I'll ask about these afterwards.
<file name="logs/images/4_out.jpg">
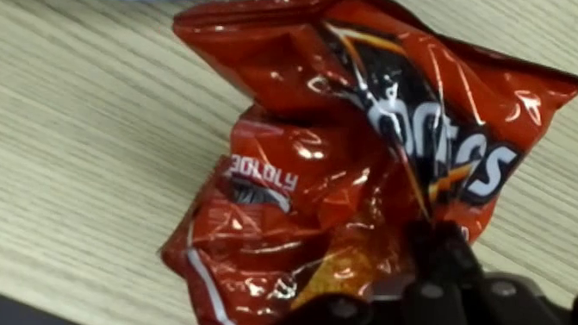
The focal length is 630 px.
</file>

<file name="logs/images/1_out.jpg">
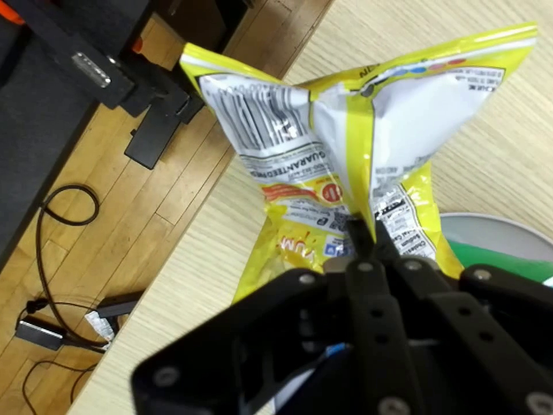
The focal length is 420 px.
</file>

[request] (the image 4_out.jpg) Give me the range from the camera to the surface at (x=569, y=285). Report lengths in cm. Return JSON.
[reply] {"answer_cm": 30.6}
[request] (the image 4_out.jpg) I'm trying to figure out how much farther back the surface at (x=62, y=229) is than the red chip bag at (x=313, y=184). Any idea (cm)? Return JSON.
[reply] {"answer_cm": 9.7}
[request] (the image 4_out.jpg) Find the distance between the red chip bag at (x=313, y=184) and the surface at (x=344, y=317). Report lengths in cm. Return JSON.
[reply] {"answer_cm": 5.5}
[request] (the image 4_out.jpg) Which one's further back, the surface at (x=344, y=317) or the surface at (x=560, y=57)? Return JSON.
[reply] {"answer": "surface at (x=560, y=57)"}
